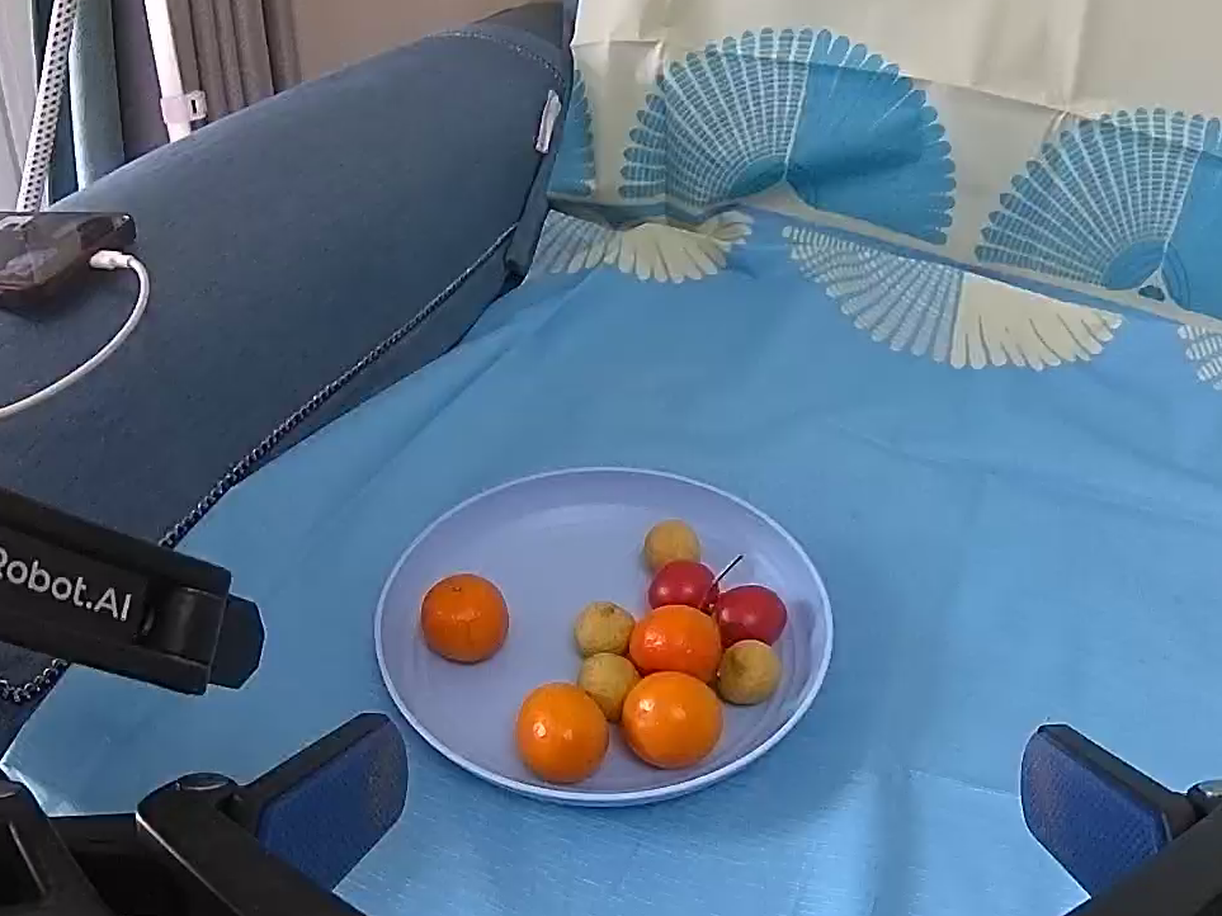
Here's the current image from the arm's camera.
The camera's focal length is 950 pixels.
After setting the jaws for the large orange near (x=673, y=716) and then reaching for the plate near (x=552, y=538), is the jaw gap too wide or too narrow?
A) too wide
B) too narrow
-> B
If I'm setting the plate near (x=552, y=538) down, will it need less room than the large orange near (x=673, y=716)?
A) yes
B) no
-> B
